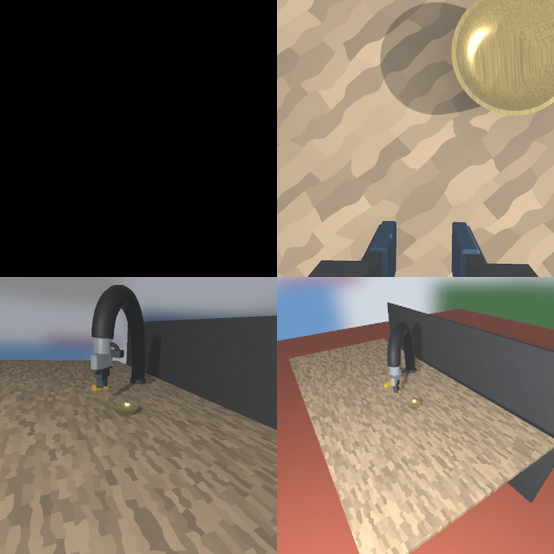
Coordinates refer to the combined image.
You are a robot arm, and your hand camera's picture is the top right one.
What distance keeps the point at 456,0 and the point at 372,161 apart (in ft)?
0.464

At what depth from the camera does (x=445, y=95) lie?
17.1cm

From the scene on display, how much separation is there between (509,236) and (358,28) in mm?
203

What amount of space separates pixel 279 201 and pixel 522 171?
19.6cm

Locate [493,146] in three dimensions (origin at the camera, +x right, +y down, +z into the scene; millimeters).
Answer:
(61, 6, 170)

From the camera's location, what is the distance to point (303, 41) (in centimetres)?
17.3

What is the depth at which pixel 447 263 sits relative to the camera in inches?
6.86

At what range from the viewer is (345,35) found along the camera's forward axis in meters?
0.172

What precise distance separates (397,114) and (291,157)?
0.301 feet

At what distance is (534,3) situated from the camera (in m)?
0.147

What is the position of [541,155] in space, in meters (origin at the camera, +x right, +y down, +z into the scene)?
(0.100, 0.014, 0.169)

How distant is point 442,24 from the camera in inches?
6.66

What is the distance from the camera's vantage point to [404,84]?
0.563 ft

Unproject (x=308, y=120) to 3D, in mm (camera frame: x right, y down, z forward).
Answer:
(-85, -15, 175)

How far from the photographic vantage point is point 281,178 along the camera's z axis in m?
0.177

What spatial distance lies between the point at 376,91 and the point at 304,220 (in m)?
0.119

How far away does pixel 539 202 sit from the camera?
0.170 m
